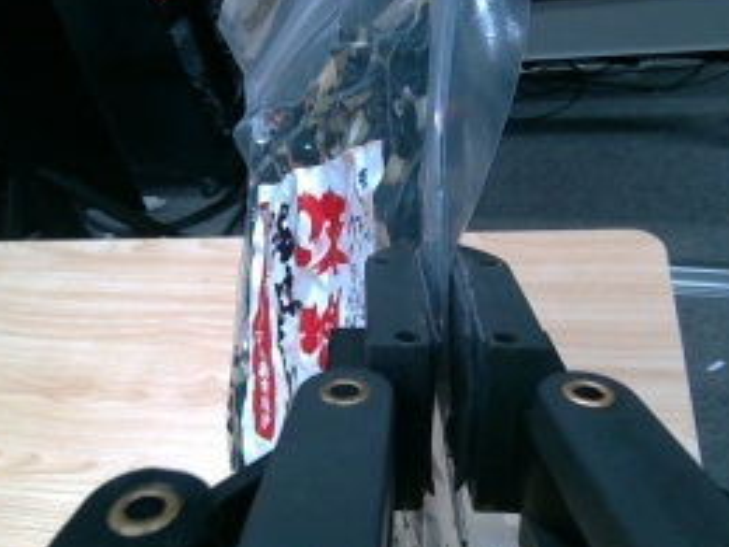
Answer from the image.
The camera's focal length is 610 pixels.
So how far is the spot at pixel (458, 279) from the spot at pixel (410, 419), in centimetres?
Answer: 2.7 centimetres.
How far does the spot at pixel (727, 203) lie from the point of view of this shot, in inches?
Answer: 52.0 inches.
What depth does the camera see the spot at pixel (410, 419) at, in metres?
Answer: 0.083 metres.
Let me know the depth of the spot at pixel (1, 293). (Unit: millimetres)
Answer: 581 millimetres.
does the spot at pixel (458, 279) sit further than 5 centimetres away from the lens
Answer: Yes.
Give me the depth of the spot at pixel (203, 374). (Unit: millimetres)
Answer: 451 millimetres.
